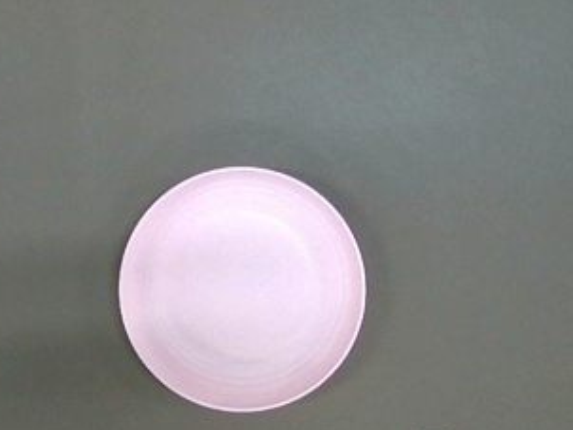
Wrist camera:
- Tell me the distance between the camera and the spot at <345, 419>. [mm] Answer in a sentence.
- That's 619 mm.
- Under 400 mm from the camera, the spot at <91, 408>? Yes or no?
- No
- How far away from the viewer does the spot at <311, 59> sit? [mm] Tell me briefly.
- Depth: 591 mm.
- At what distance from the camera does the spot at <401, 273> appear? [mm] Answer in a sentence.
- I'd estimate 609 mm.
